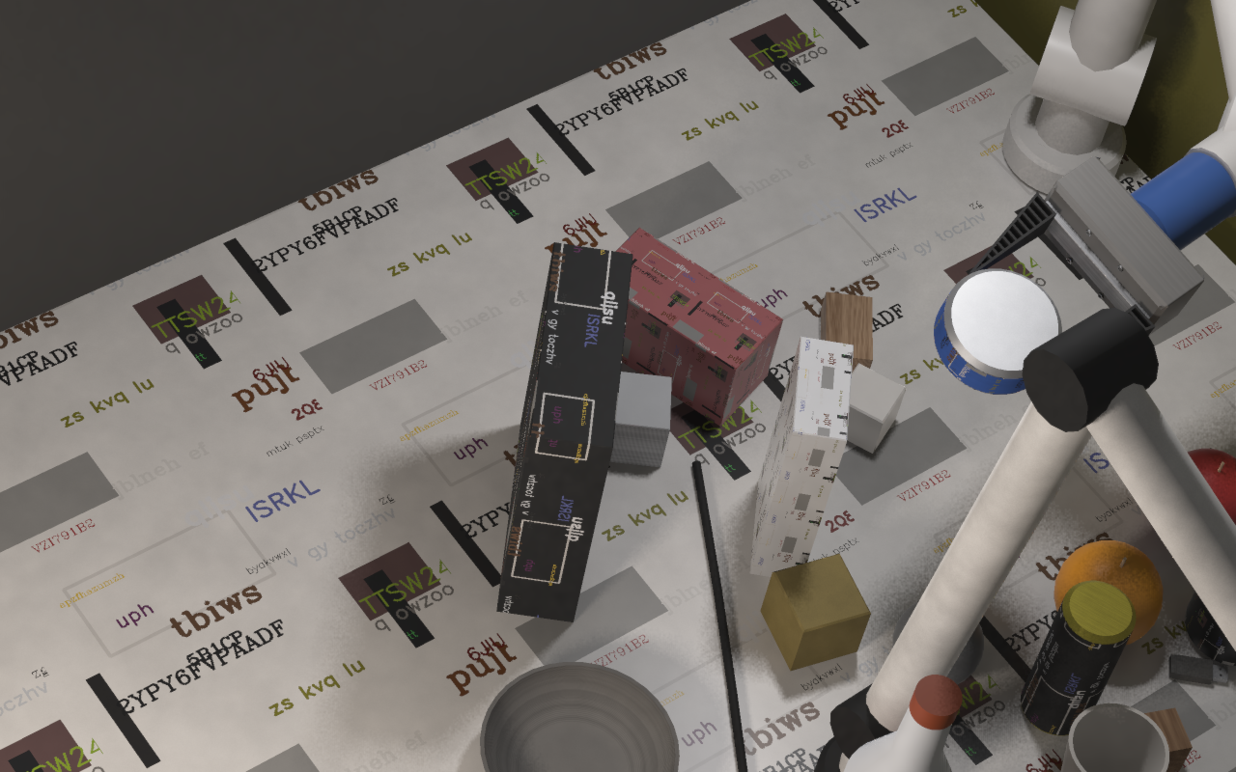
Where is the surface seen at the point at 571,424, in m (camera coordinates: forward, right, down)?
(2.116, -0.032, 0.026)

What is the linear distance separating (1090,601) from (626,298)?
39.1 cm

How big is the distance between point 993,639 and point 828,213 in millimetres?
419

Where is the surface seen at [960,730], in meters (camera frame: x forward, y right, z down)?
(2.271, 0.250, 0.252)

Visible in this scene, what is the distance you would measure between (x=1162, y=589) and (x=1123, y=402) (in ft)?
1.886

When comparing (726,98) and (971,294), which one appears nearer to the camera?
(971,294)

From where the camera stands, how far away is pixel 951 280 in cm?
253.2

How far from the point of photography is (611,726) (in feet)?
7.302

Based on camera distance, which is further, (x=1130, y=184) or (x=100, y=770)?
(x=1130, y=184)

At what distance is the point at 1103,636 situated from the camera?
2.175 m

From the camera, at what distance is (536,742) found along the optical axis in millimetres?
2212

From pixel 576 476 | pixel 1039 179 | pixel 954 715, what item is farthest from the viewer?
pixel 1039 179

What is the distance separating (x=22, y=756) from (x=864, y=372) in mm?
706

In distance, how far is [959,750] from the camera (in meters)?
2.261

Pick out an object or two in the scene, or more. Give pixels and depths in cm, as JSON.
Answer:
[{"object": "block", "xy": [642, 419], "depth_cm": 234.1}, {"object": "box", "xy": [802, 455], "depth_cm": 220.7}]

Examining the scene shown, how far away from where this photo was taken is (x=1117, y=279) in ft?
7.201

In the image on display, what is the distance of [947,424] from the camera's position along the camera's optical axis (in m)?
2.441

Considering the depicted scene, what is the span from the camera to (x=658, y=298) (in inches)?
93.82
